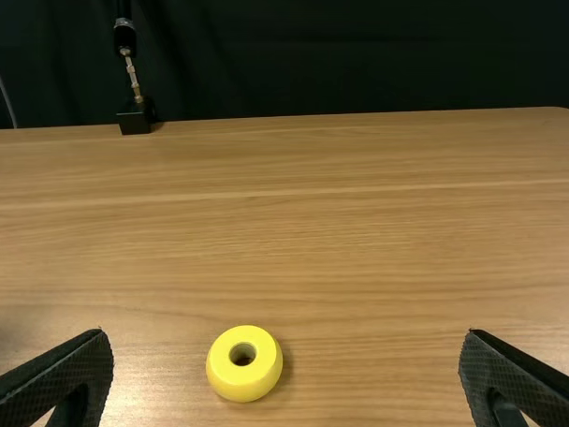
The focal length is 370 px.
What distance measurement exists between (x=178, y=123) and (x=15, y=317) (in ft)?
1.295

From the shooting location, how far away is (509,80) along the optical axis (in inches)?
25.79

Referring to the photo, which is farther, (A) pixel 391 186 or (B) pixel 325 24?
(B) pixel 325 24

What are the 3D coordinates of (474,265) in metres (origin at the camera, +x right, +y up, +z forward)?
(0.165, -0.045, 0.313)

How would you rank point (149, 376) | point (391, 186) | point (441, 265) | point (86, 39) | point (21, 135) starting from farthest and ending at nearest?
1. point (86, 39)
2. point (21, 135)
3. point (391, 186)
4. point (441, 265)
5. point (149, 376)

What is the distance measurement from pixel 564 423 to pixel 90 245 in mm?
379

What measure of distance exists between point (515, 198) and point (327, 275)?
24.1cm

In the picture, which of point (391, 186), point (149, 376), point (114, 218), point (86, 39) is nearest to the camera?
point (149, 376)

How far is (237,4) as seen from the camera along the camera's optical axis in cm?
62.0

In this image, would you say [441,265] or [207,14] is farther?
[207,14]

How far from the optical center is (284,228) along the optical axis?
0.365m

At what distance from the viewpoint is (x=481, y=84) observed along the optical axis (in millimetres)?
662

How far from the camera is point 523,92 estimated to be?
66.4 centimetres

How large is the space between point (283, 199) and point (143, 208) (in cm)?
15.5

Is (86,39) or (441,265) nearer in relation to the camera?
(441,265)

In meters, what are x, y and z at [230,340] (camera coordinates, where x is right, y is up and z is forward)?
(-0.035, -0.084, 0.238)

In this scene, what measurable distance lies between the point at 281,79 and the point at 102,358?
2.161 ft

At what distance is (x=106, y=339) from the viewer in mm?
94

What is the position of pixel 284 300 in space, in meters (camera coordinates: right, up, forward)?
(0.000, -0.069, 0.291)

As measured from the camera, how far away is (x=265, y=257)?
33.2cm

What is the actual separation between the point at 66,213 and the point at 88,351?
373mm

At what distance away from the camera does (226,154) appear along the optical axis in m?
0.502

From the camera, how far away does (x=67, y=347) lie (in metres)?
0.080
